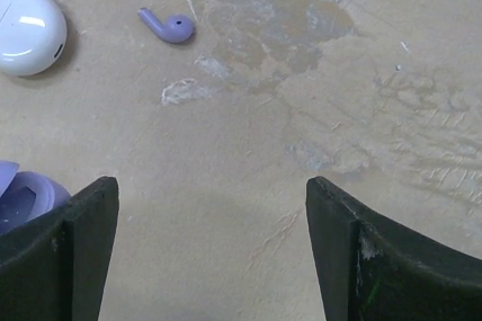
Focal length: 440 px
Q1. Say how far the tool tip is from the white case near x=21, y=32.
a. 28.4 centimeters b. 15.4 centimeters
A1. b

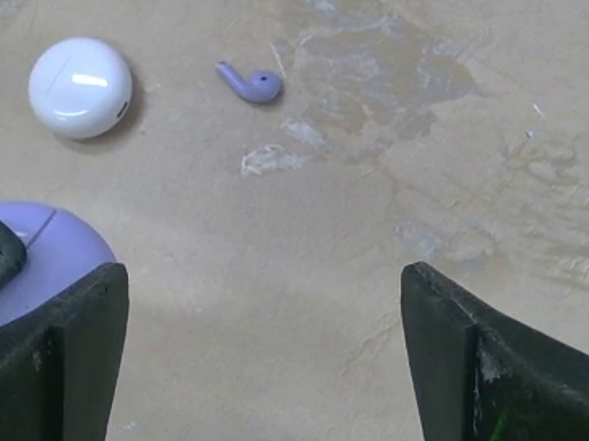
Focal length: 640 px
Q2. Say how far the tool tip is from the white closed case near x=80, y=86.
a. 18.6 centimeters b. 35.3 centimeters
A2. a

